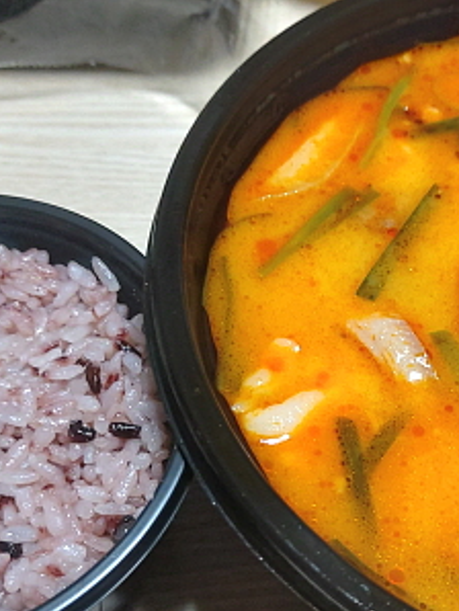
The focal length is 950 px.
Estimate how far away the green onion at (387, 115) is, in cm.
28.6
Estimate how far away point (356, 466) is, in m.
0.223
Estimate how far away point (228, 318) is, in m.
0.244
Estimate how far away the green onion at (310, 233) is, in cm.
26.3
